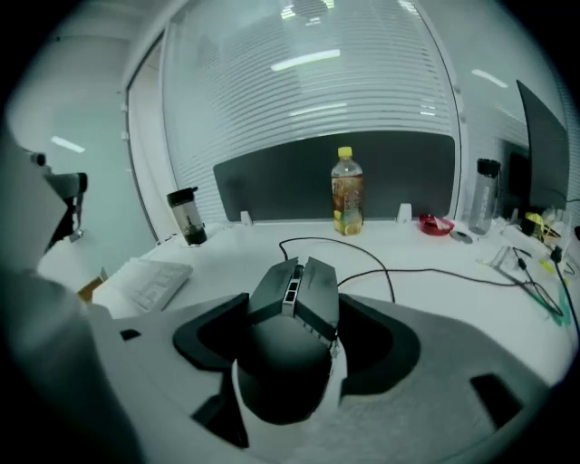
Let me know the depth of the white desk at <227, 257>. 12.8 inches.
Let me know the depth of the dark wired computer mouse at <293, 312>. 3.5 inches.
Let me know the depth of pixel <271, 291>. 3.9 inches.
Let me know the depth of pixel <176, 285>. 8.4 inches.
Let me know the depth of pixel <331, 134>. 12.4 inches.
Let me know the depth of pixel <286, 118>. 14.2 inches.
